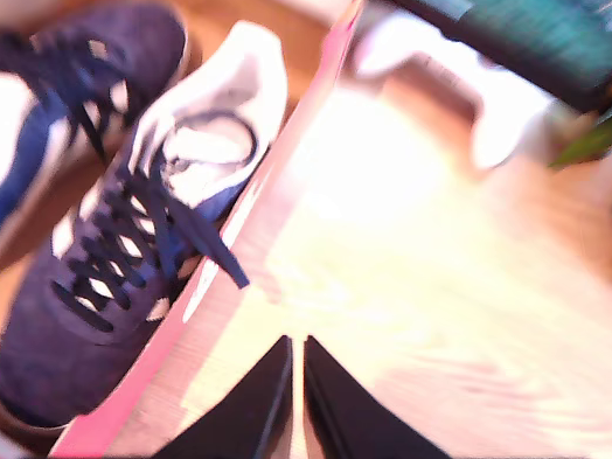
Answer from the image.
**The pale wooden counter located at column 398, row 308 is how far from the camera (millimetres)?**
About 397 mm.

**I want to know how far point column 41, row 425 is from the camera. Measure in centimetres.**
About 28.4 cm.

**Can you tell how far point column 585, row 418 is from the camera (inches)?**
About 15.3 in.

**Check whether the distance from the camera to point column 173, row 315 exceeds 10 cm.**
Yes.

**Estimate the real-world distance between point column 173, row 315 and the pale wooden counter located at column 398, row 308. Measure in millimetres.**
About 176 mm.

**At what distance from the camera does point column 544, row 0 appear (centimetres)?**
About 31.3 cm.

